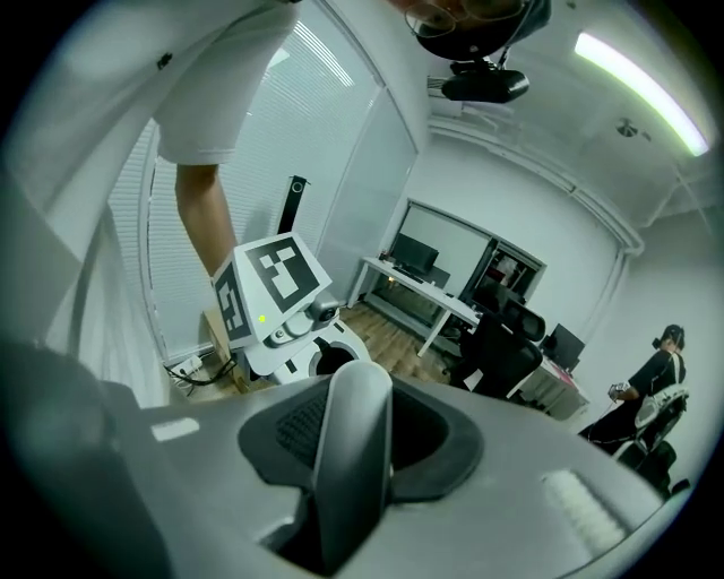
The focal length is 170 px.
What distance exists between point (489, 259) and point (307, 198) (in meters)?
2.447

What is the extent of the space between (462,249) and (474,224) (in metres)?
0.394

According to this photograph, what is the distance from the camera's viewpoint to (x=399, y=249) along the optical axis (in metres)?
2.321

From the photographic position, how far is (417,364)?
1852 mm

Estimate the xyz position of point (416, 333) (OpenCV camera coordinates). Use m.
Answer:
(0.875, 0.669, 2.563)

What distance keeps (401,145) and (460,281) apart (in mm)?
1978

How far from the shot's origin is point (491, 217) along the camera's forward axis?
188.4 centimetres

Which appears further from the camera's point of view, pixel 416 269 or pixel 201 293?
pixel 416 269

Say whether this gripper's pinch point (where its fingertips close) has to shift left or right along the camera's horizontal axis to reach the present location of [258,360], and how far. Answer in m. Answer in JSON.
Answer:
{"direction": "left", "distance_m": 0.073}

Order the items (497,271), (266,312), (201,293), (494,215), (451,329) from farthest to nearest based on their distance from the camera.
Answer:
1. (451,329)
2. (497,271)
3. (494,215)
4. (201,293)
5. (266,312)

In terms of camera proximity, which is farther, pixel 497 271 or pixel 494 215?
pixel 497 271

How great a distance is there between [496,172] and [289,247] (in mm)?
2936

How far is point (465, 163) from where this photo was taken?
186.7 cm

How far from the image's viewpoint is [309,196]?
1073 millimetres

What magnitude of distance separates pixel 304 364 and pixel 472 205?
8.945ft

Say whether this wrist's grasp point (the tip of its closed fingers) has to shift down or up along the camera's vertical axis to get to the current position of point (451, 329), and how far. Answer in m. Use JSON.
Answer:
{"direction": "down", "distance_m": 0.593}

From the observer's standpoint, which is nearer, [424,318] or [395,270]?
[395,270]

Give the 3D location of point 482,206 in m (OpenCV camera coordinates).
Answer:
(1.660, -1.151, 1.910)

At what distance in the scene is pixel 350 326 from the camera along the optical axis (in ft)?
6.763

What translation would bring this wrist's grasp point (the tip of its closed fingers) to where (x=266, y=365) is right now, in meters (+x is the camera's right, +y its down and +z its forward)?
(-0.067, 0.006, 0.011)

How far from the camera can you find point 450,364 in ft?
6.818

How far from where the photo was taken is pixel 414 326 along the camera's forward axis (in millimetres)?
2671

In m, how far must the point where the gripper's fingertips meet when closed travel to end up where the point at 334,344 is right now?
0.072

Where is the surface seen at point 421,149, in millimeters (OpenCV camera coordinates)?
(845, -1972, 1921)

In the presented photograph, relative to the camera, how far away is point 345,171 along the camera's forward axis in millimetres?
1196

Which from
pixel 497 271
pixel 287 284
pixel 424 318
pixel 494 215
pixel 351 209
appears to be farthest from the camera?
pixel 424 318

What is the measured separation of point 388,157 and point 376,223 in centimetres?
76.4
